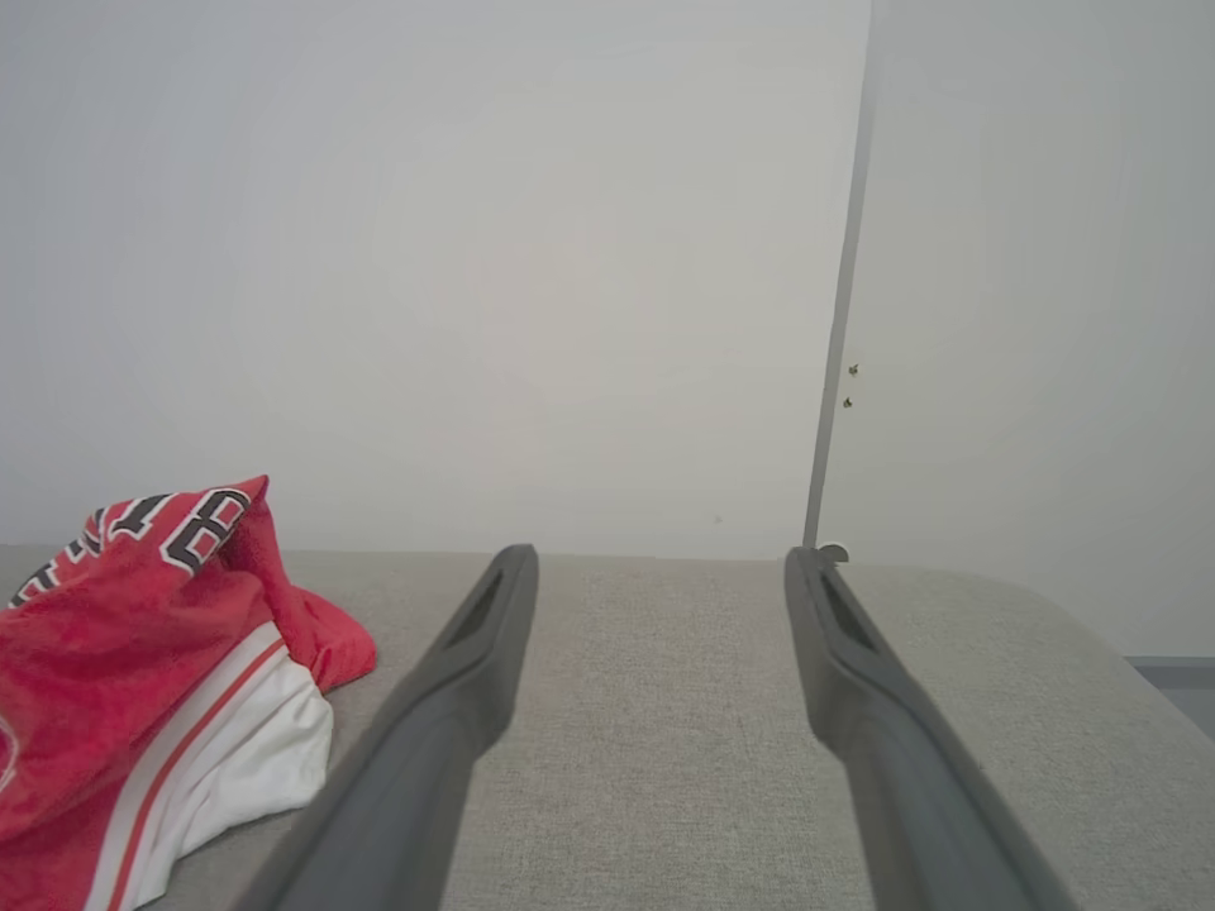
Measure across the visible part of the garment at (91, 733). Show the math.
Real size ≈ 10.9 cm
Edge pixels: (8, 606), (174, 860)
Apparent size = √((174 − 8)² + (860 − 606)²) = 303 px
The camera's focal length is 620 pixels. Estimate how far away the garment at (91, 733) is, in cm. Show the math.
Distance from the camera = focal length × real size / apparent size = 620 × 10.9 / 303 = 22.3 cm
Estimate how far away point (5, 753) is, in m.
0.23
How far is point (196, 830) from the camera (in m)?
0.23
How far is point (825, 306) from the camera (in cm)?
60.8
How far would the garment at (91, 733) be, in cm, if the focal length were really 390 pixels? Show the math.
Distance from the camera = focal length × real size / apparent size = 390 × 10.9 / 303 = 14.0 cm
